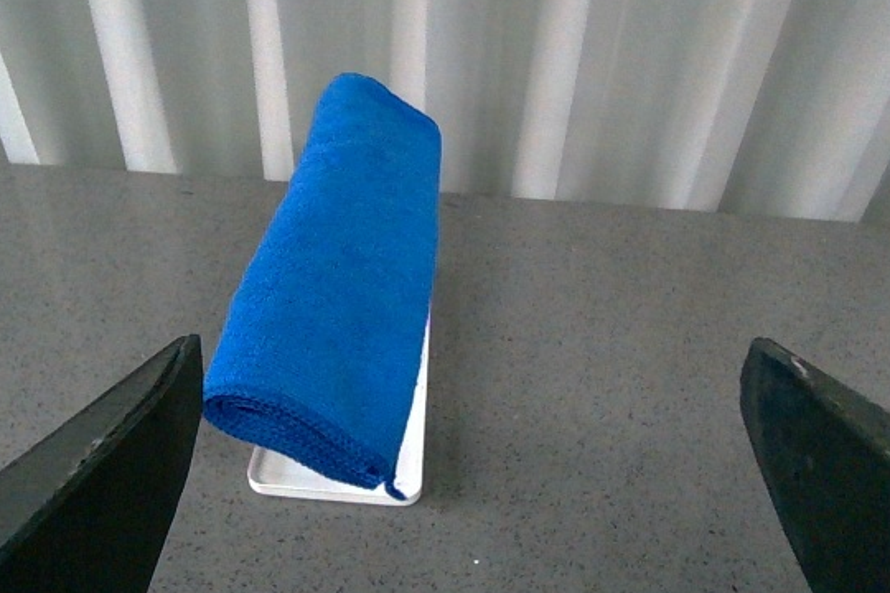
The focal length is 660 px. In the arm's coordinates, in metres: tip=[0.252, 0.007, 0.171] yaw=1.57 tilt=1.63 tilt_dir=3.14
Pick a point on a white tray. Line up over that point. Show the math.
White tray: at (277, 475)
Going straight down, the gripper lands: below the picture
Offset right in the picture ~ -0.079 m
Offset up in the picture ~ 0.210 m
Picture right, in the arm's axes = (cos(yaw), sin(yaw)) = (cos(1.57), sin(1.57)) = (0.001, 1.000)
Picture up, in the arm's axes = (-sin(yaw), cos(yaw)) = (-1.000, 0.001)
Move = offset right * picture right + offset up * picture up = -0.079 * (0.001, 1.000) + 0.210 * (-1.000, 0.001) = (-0.210, -0.079) m
Goal = tip + move = (0.252, 0.007) + (-0.210, -0.079) = (0.042, -0.072) m
Distance to move = sqrt((-0.210)**2 + (-0.079)**2) = 0.224 m
Already lined up (within 0.02 m)? 0.224 >= 0.02, so no
